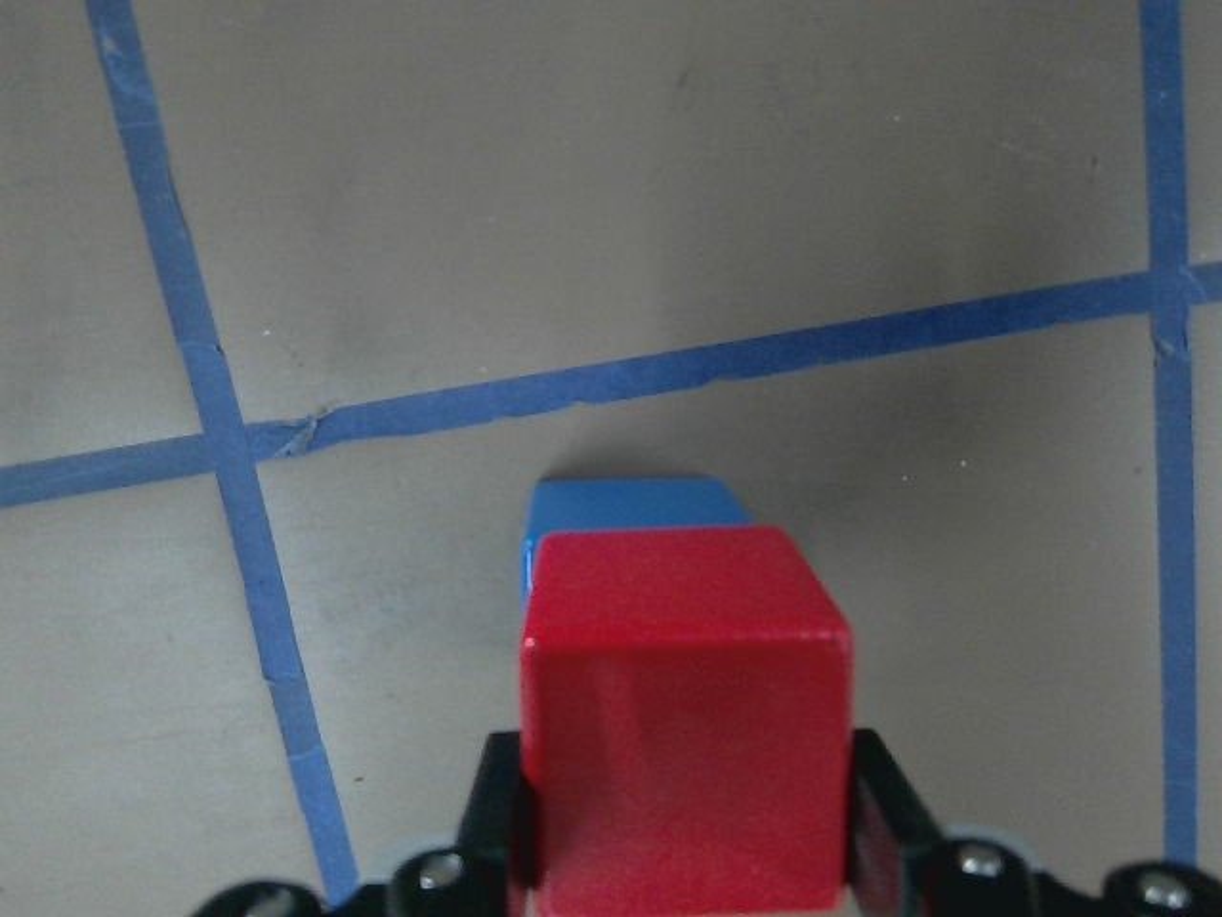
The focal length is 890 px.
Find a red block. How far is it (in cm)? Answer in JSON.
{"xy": [690, 650], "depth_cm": 13.6}
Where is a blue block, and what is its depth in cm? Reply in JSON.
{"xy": [566, 507], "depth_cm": 20.2}
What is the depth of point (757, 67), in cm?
20.4
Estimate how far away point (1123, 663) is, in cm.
24.0
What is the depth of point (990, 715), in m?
0.242
